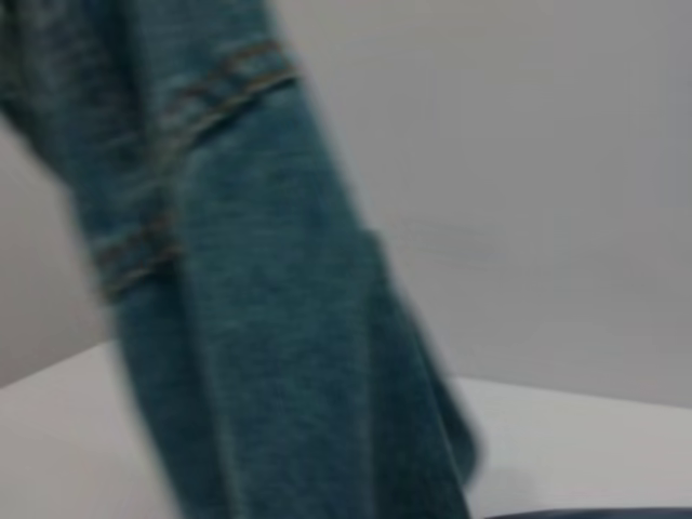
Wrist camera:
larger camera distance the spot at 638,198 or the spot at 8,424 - the spot at 8,424
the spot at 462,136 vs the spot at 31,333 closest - the spot at 462,136
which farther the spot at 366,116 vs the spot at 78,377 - the spot at 78,377
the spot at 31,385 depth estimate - 62.0 cm
